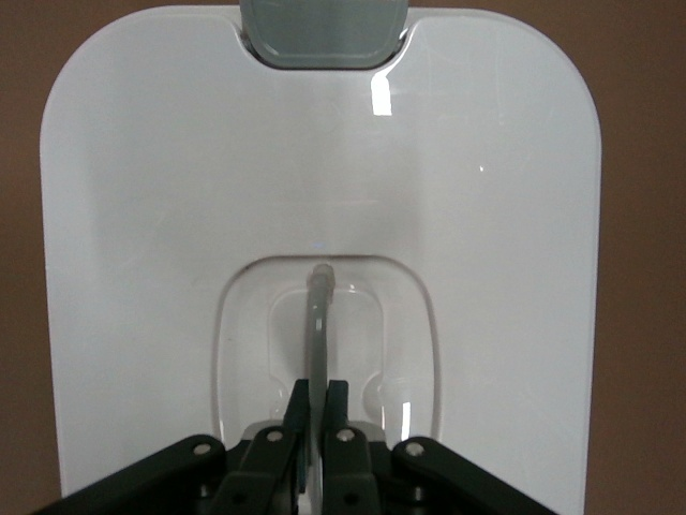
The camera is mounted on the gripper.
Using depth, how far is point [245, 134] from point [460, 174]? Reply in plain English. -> The vector from point [245, 134] to point [460, 174] has a length of 9.5 cm.
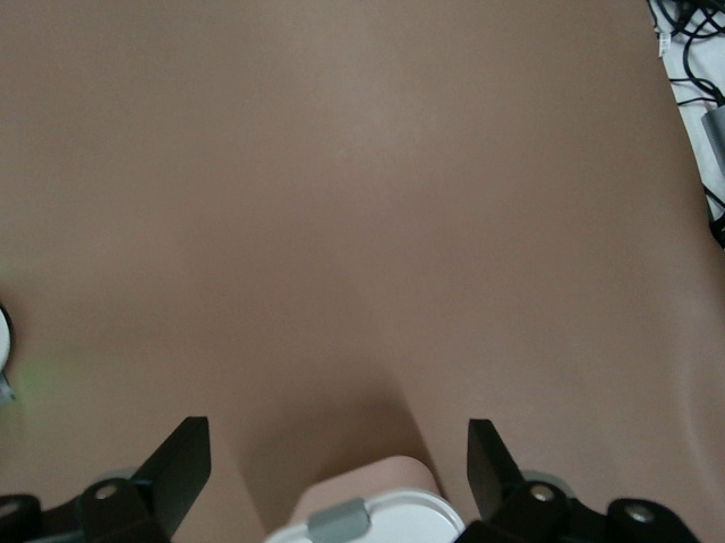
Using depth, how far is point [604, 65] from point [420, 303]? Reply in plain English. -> The vector from point [604, 65] to point [420, 303] has a length of 38.4 cm.
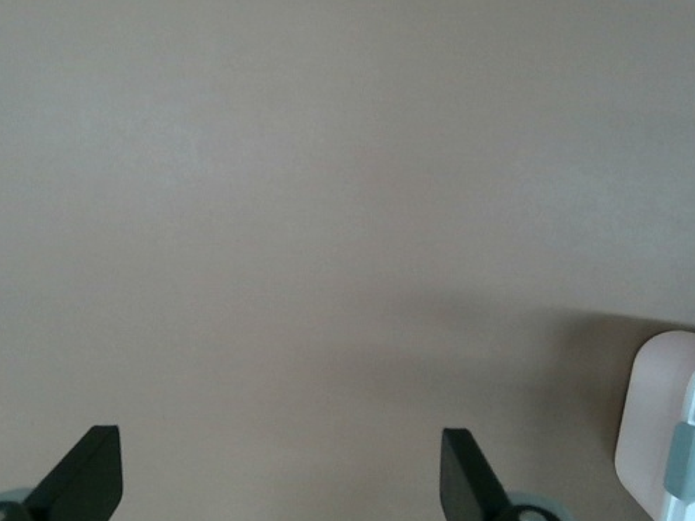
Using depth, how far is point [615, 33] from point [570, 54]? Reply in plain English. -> The vector from point [615, 33] to point [570, 54] has a length of 5.4 cm.
